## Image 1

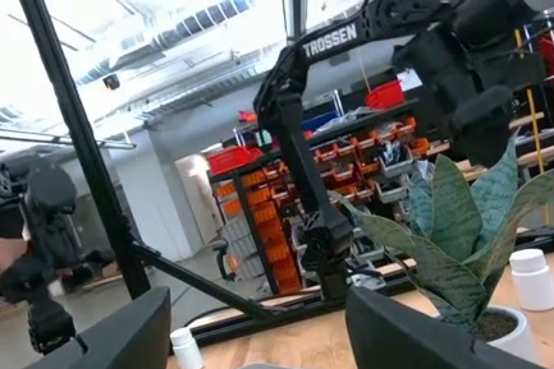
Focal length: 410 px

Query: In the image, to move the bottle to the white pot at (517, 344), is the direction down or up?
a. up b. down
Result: b
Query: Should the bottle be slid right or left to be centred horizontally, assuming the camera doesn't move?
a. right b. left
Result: b
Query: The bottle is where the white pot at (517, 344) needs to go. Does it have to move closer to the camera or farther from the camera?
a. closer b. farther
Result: b
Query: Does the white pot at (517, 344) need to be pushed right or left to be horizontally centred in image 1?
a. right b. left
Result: b
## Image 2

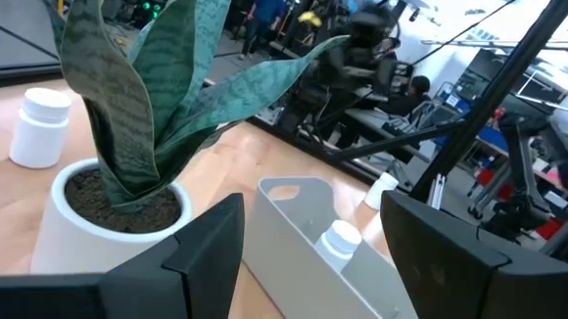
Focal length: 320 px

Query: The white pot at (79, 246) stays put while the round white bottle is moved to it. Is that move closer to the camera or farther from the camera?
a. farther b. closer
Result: b
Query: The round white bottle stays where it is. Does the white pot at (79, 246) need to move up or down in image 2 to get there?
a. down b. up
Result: b
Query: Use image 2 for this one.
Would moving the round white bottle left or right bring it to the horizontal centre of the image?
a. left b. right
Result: b
